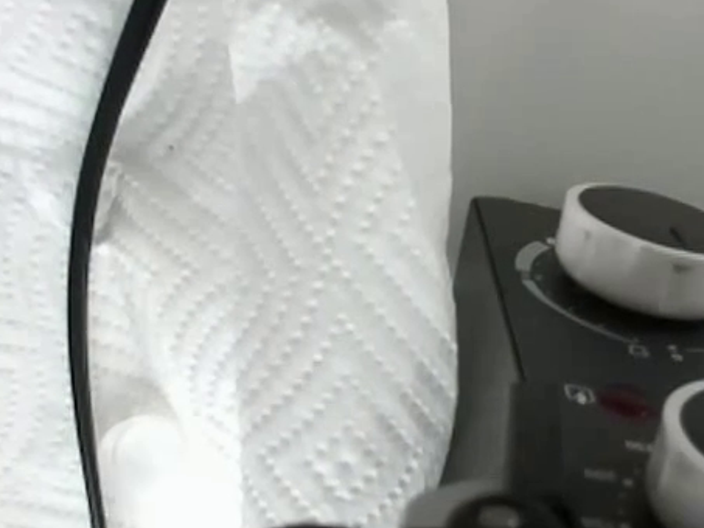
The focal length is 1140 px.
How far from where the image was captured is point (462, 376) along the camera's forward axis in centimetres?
24.0

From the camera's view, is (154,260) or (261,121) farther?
(154,260)

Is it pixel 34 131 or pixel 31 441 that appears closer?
pixel 34 131

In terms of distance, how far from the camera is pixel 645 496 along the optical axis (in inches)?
6.54

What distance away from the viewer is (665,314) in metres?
0.223

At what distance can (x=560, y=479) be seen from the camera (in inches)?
5.21

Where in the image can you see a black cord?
(86, 252)

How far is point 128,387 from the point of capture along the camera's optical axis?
31.3 centimetres

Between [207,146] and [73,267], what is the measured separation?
1.91 inches

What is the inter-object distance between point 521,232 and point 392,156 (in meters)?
0.042

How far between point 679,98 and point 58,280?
16.9cm

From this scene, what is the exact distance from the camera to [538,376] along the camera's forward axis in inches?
7.80

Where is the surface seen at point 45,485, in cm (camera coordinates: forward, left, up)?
(32.1, 8.1, -6.0)

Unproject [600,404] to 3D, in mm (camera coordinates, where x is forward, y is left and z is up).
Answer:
(192, -43, -24)

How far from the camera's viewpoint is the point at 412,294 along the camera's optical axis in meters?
0.233

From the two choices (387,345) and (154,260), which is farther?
(154,260)

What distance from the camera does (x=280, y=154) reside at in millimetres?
251

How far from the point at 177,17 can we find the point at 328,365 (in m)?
0.095
